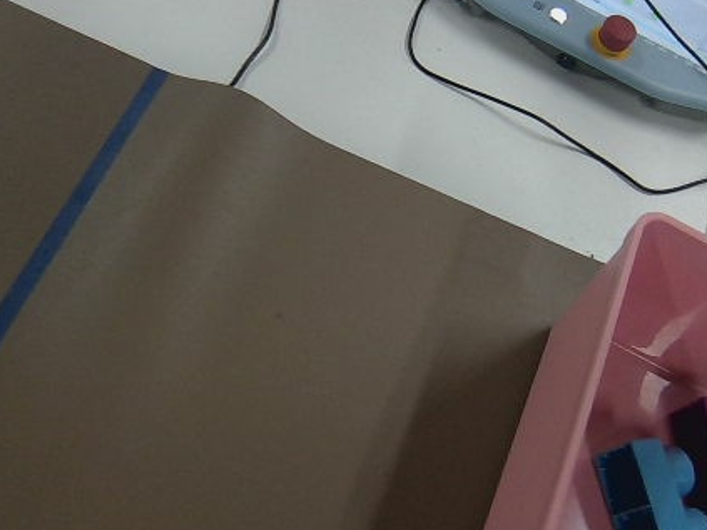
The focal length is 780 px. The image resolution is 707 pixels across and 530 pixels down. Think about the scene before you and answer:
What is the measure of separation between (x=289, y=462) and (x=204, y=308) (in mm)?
91

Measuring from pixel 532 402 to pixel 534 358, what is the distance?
0.037m

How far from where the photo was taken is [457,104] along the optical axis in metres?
0.646

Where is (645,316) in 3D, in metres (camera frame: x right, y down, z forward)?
(0.156, 0.028, 0.411)

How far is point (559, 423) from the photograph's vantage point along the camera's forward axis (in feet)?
1.067

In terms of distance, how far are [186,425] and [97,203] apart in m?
0.130

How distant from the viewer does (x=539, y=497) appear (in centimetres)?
30.5

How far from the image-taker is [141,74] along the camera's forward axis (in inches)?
18.11

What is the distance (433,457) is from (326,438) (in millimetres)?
55

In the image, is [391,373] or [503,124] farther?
[503,124]

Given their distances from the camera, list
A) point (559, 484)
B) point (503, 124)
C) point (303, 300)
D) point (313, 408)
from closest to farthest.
point (559, 484), point (313, 408), point (303, 300), point (503, 124)

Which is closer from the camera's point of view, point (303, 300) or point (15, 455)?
point (15, 455)

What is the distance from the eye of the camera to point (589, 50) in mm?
660

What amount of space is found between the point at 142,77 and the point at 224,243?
4.60 inches

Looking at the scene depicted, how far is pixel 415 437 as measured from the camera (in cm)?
39.1

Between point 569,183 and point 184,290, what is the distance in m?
0.358

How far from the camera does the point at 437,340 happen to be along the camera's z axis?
41.9cm

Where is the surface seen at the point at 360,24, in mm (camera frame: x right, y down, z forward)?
(6, -202, 664)

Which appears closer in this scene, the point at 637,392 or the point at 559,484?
the point at 559,484

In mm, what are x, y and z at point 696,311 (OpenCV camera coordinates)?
(175, 24, 394)

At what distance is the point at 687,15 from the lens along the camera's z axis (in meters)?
0.713

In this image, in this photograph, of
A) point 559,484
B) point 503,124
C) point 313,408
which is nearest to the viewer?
point 559,484

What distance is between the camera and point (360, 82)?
0.635 m
